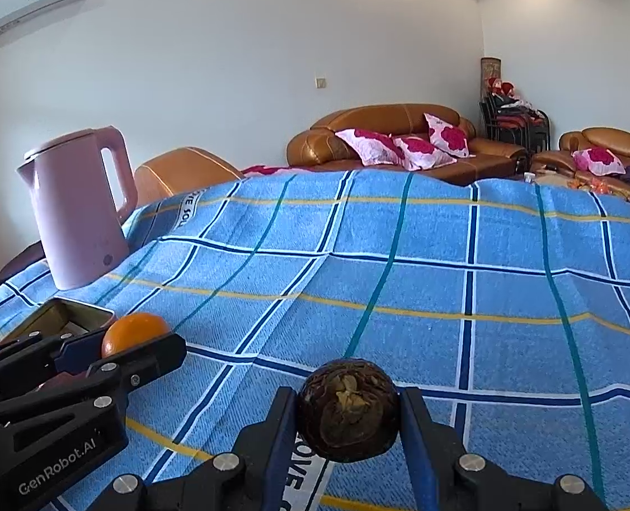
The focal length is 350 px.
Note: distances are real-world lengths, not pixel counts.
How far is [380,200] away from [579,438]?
0.305 m

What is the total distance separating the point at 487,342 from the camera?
0.207 metres

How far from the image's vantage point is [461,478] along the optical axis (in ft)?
0.196

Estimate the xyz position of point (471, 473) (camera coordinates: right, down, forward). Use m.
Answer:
(0.035, 0.048, 0.060)

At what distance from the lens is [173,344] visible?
0.500 ft

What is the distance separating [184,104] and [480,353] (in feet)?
7.888

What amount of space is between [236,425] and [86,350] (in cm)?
9.5

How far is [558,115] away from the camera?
2964mm

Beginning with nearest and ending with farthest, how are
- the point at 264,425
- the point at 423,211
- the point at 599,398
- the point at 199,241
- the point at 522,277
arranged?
1. the point at 264,425
2. the point at 599,398
3. the point at 522,277
4. the point at 423,211
5. the point at 199,241

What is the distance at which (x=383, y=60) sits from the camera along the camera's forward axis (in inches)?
110.23

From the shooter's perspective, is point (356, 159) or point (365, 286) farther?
point (356, 159)

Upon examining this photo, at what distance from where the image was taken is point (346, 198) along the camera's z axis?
0.392 m

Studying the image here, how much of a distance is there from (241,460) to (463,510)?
0.175ft

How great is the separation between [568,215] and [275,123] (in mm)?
2465

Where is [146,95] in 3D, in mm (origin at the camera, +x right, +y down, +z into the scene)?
(-1122, -1093, 1911)

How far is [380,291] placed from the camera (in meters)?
0.286

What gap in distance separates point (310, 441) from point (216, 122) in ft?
8.110

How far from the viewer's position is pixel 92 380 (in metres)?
0.104

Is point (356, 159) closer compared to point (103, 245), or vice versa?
point (103, 245)

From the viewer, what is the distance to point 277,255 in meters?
0.371

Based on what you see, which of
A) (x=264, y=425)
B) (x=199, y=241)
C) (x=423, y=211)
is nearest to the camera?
(x=264, y=425)

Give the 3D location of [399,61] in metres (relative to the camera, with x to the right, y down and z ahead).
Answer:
(0.753, -1.912, 2.884)

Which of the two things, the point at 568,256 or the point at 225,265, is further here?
the point at 225,265
